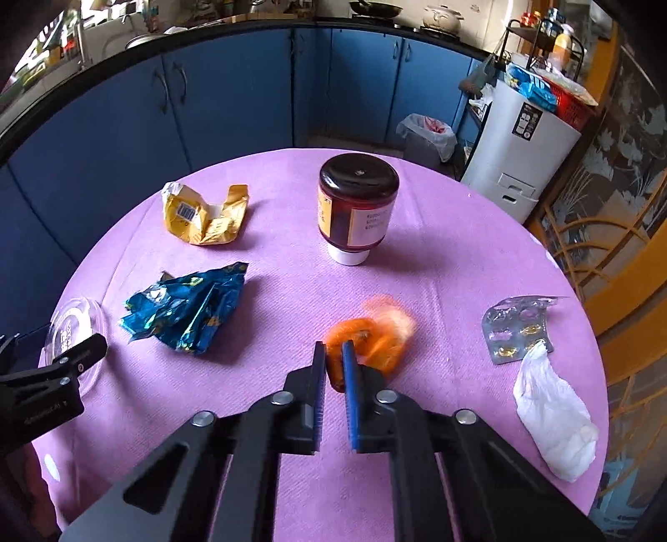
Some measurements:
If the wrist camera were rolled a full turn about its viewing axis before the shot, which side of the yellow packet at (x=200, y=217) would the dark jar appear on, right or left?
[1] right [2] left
[1]
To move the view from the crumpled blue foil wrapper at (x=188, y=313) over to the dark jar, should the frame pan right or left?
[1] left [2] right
[2]
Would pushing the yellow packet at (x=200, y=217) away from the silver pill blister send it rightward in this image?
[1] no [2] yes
[1]
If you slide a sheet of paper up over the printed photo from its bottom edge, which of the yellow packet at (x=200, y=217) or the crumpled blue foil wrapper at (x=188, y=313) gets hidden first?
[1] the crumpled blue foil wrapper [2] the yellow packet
[1]
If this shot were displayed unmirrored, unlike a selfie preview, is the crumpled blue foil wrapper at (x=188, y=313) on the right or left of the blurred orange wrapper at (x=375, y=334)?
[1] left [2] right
[1]
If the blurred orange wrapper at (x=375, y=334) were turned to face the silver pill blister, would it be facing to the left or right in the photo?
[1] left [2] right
[2]
